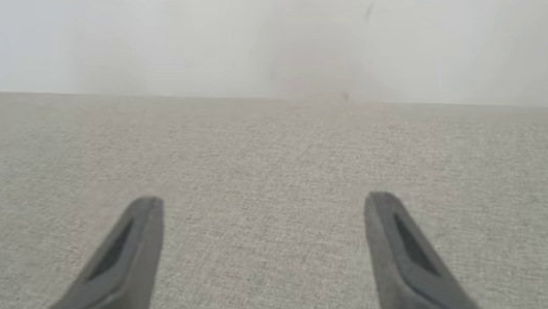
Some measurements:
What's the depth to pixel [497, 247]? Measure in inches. 8.5 inches
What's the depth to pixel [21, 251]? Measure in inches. 10.0 inches
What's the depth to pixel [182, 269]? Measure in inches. 9.0 inches
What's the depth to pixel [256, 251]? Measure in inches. 9.2 inches
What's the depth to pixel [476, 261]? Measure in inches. 8.3 inches
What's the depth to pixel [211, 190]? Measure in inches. 10.8 inches
